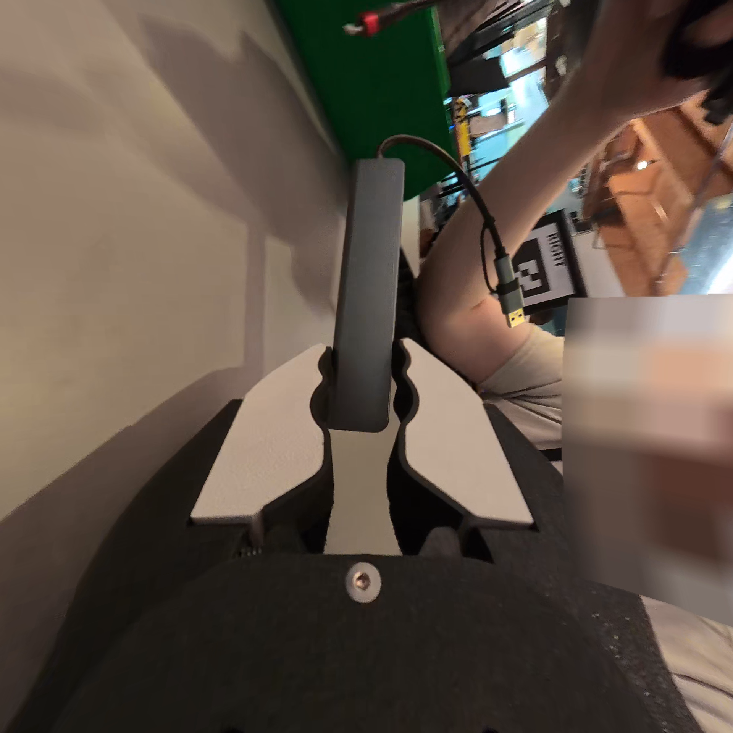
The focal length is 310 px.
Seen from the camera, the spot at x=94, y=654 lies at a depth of 4 cm.
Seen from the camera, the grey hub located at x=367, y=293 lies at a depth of 15 cm.
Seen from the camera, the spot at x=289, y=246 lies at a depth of 20 cm.
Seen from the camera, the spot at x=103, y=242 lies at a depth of 10 cm.
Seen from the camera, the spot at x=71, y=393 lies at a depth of 9 cm.
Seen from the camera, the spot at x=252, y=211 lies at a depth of 17 cm.
